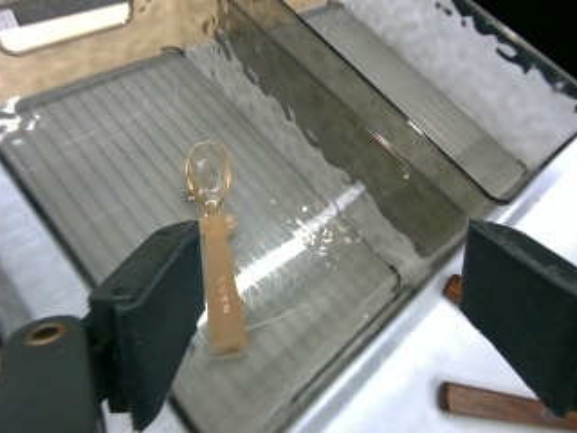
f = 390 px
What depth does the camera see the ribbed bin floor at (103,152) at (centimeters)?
25.8
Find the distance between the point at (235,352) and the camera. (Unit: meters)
0.208
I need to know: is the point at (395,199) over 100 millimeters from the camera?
yes
